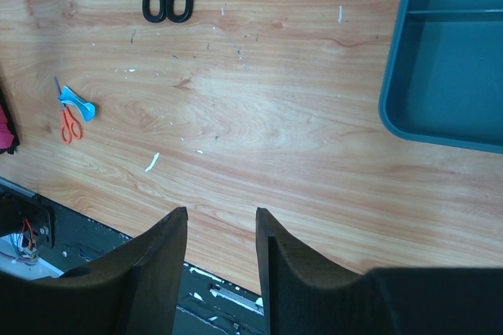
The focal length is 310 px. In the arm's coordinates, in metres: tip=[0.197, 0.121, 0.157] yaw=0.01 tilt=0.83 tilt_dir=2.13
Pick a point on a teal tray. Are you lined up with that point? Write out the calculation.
Teal tray: pixel (465, 72)
Where the gripper would land if lowered straight down: (308, 167)
Gap right in the picture ≈ 0.104 m
Gap up in the picture ≈ 0.074 m
Picture right, in the arm's axes = (cos(yaw), sin(yaw)) = (cos(0.01), sin(0.01)) = (1.000, 0.010)
Picture up, in the arm's axes = (-sin(yaw), cos(yaw)) = (-0.010, 1.000)
Move = gap right × picture right + gap up × picture up = 0.104 × (1.000, 0.010) + 0.074 × (-0.010, 1.000) = (0.103, 0.075) m
Target = tip + move = (0.197, 0.121) + (0.103, 0.075) = (0.300, 0.196) m
Length of the move = √(0.103² + 0.075²) = 0.127 m
Lined up (within 0.02 m)? 0.127 ≥ 0.02, so no
